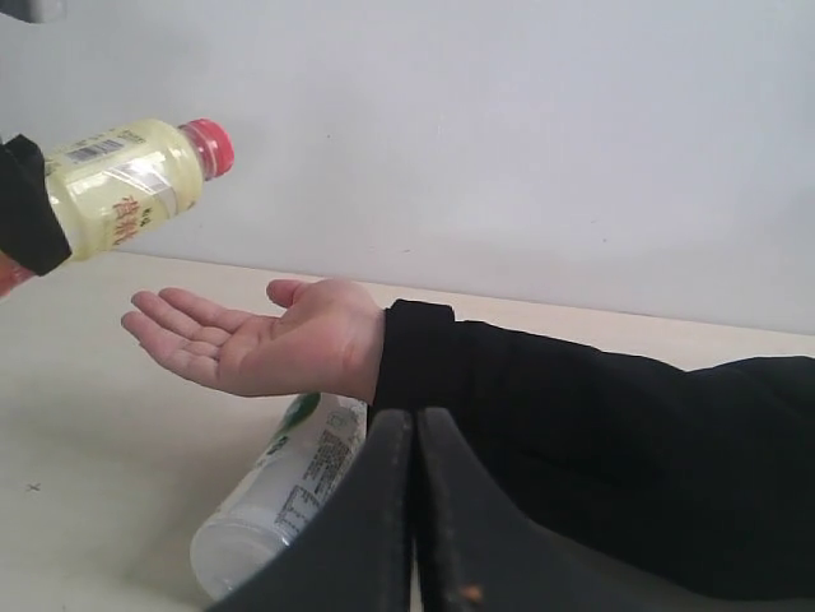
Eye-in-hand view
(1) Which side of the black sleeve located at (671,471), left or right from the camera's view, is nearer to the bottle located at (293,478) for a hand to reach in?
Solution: left
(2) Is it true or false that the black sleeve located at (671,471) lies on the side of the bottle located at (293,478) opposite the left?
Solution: true
